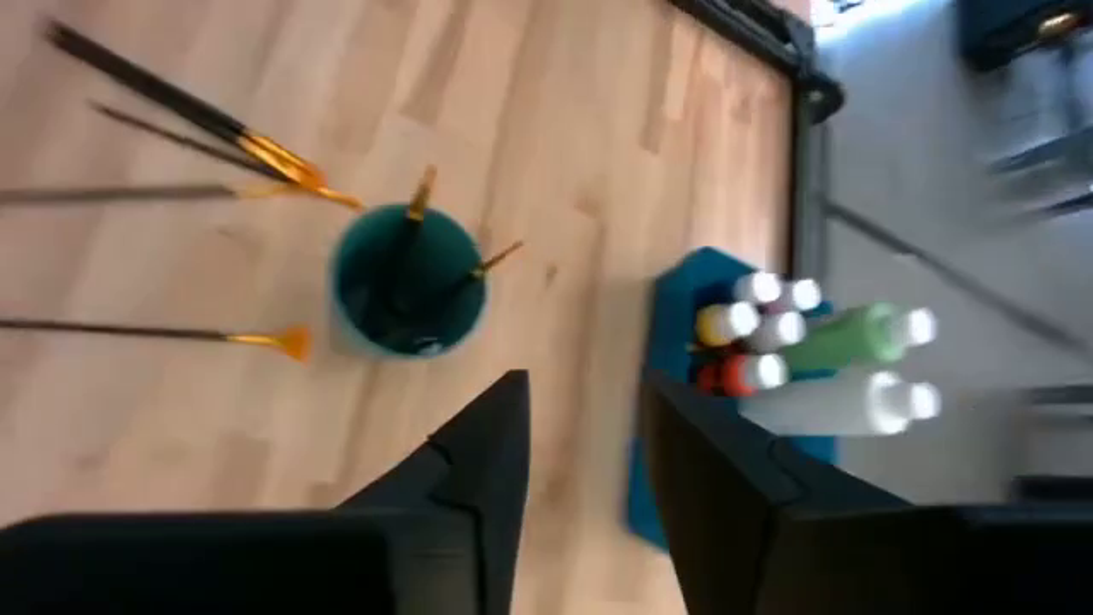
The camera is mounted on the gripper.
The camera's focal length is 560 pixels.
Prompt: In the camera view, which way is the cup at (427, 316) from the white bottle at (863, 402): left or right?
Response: Left.

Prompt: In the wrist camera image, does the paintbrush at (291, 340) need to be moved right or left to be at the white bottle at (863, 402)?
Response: Right.

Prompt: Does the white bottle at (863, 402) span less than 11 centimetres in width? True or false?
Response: True.

